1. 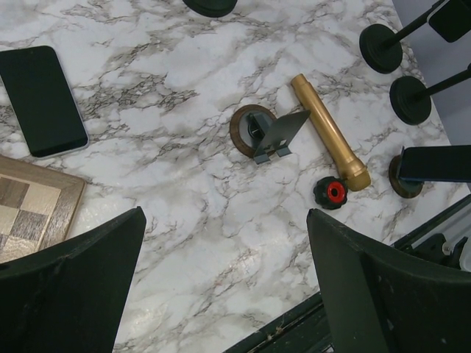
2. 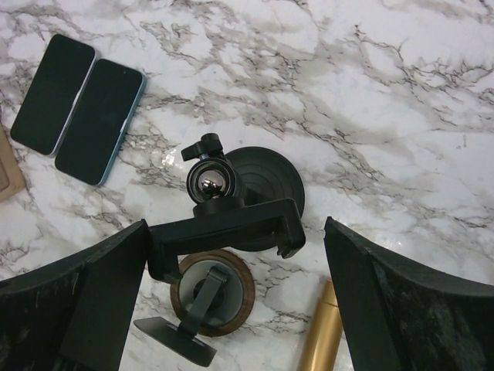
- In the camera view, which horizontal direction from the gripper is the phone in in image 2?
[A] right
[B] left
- B
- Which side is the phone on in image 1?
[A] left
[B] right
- A
